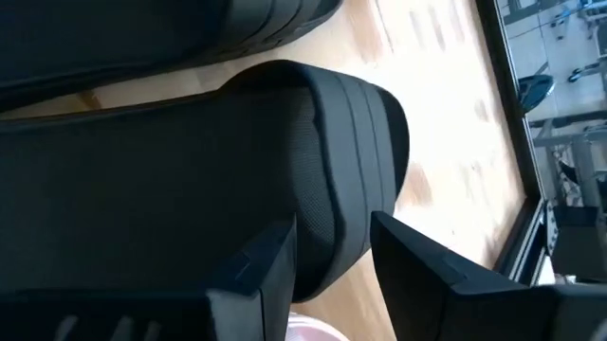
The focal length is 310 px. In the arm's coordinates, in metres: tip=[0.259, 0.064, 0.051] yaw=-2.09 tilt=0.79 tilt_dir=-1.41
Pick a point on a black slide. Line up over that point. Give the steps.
Black slide: pixel (81, 45)
Going straight down, the gripper lands at: (333, 223)
Error right in the picture ≈ -0.076 m
Error up in the picture ≈ 0.061 m
Picture right, in the arm's axes = (cos(yaw), sin(yaw)) = (cos(-2.09), sin(-2.09)) = (-0.496, -0.868)
Picture up, in the arm's axes = (-sin(yaw), cos(yaw)) = (0.868, -0.496)
Move = error right × picture right + error up × picture up = -0.076 × (-0.496, -0.868) + 0.061 × (0.868, -0.496) = (0.091, 0.036) m
New position = tip + move = (0.259, 0.064) + (0.091, 0.036) = (0.350, 0.100) m
Distance to move = √(0.091² + 0.036²) = 0.098 m
Already lined up (within 0.02 m)? 0.098 ≥ 0.02, so no
